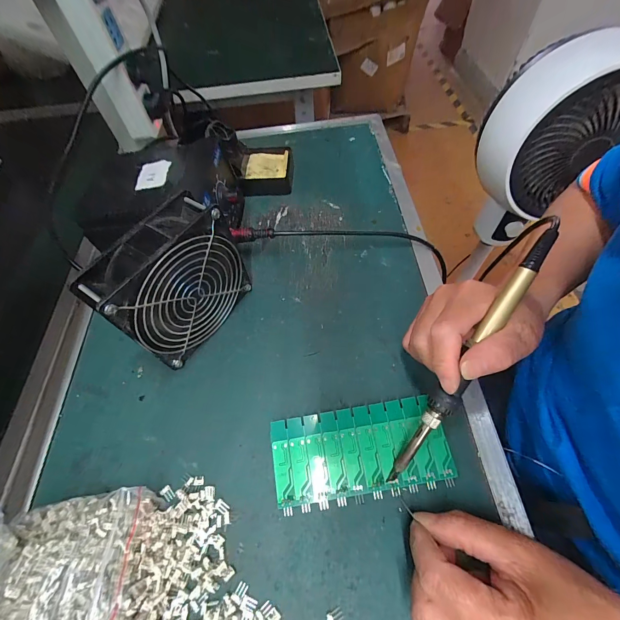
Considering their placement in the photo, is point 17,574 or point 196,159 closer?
point 17,574

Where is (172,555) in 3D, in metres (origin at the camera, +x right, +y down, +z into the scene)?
(-0.100, 0.178, 0.226)

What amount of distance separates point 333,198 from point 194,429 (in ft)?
1.040

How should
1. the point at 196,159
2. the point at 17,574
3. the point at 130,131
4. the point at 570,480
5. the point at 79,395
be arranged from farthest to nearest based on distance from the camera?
the point at 130,131
the point at 196,159
the point at 79,395
the point at 570,480
the point at 17,574

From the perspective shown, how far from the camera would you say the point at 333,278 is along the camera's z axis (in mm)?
349

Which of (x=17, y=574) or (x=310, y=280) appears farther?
(x=310, y=280)

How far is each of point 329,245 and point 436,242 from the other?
115.6cm

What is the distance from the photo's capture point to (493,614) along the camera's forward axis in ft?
0.503

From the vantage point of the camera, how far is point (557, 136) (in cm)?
44.3

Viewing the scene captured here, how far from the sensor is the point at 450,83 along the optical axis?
2128 mm

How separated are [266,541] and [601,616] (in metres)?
0.195

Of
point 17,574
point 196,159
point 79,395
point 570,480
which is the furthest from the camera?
point 196,159

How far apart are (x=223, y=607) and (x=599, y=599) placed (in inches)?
8.71

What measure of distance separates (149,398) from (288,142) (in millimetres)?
412

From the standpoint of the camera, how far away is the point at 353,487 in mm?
241

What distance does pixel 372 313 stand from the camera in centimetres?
32.3

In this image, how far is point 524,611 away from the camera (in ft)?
0.499

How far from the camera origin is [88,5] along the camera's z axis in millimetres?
328

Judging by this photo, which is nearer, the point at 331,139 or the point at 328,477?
the point at 328,477

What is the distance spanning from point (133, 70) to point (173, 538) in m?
0.506

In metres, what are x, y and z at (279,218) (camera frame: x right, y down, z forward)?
(-0.040, -0.118, 0.405)

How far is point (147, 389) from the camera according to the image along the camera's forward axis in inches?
11.76

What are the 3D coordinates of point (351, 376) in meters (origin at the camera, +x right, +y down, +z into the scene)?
(0.039, 0.062, 0.290)
